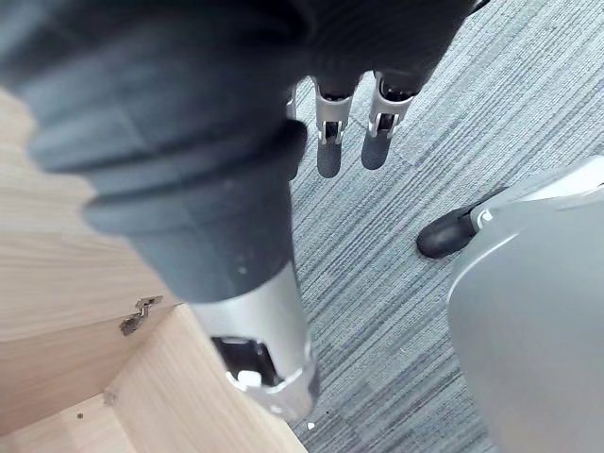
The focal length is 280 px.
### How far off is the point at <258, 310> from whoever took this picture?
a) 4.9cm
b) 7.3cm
b

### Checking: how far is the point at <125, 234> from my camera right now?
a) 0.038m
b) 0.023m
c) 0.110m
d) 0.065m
d

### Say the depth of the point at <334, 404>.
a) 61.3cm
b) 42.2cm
a

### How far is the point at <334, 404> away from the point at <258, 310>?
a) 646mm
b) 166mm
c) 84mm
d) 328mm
a

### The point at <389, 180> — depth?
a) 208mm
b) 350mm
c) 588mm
c

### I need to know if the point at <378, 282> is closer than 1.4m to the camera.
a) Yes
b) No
a

